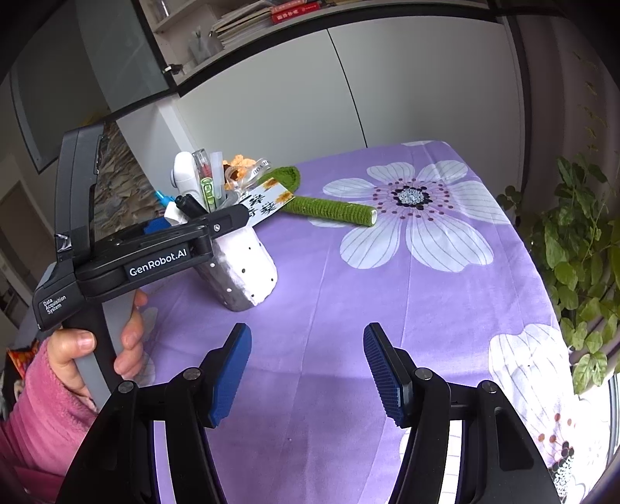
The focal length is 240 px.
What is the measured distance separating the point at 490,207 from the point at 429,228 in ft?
0.289

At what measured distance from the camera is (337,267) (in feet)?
0.754

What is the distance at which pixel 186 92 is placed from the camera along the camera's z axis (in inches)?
21.85

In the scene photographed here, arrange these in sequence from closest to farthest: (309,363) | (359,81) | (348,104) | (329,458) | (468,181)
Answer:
(329,458), (309,363), (468,181), (359,81), (348,104)

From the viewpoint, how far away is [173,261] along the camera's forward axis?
11.2 cm

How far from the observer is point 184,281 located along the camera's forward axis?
1.012 ft

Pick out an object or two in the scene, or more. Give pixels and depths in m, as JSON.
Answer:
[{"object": "white gift card", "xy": [267, 202], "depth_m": 0.321}, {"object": "green yarn stem", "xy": [329, 209], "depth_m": 0.273}, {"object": "cup", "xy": [244, 271], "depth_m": 0.207}]

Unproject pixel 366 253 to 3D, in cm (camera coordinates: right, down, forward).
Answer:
(5.8, -1.1, 23.0)

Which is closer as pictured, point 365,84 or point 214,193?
point 214,193

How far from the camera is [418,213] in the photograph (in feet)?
0.809

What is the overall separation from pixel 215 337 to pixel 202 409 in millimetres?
166

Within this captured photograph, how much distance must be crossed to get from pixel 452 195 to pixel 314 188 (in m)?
0.210

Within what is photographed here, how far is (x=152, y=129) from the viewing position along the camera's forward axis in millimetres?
576

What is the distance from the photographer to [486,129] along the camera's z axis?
46.5cm

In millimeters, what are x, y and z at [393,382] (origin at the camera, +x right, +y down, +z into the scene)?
(30, 41, 72)

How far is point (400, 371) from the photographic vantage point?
0.076 m

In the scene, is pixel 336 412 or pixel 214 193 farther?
pixel 214 193

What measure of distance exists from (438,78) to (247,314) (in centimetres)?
69.5
